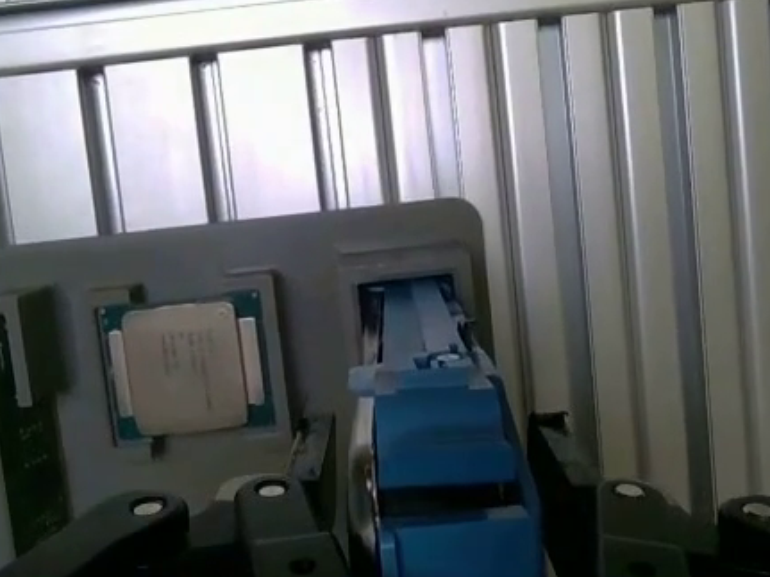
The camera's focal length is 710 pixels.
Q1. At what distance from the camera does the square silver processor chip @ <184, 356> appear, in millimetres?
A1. Maybe 234 mm.

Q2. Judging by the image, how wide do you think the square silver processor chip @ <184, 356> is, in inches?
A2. Just about 1.5 in.

